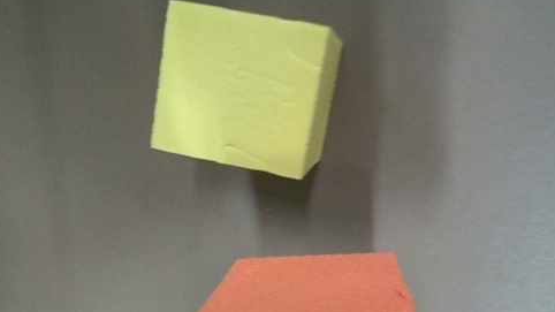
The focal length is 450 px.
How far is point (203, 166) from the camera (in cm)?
24.7
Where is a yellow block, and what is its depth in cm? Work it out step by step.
Position in the image: (245, 85)
Edges: (230, 164), (256, 16)
Size in the image = √((256 − 230)² + (164 − 16)²) = 150 px
True size ≈ 5.8 cm
Depth = focal length × true size ÷ size in the image = 450 × 5.8 ÷ 150 = 17.4 cm
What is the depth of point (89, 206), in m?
0.27
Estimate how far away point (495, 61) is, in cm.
20.8
